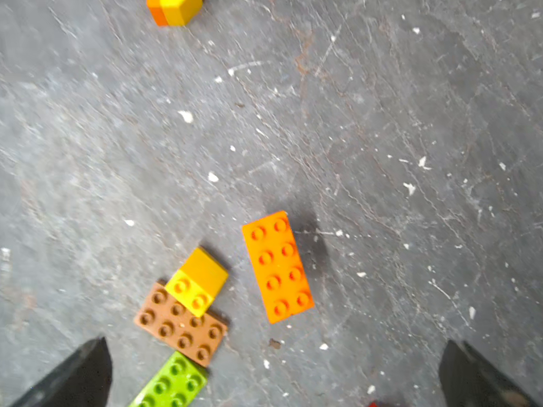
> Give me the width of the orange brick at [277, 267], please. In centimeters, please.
3.3 centimeters
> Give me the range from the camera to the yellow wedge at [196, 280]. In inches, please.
9.7 inches
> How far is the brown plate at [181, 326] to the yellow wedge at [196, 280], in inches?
1.6 inches
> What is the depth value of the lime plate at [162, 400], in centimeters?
25.5 centimeters
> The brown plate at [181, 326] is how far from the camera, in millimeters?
259 millimeters
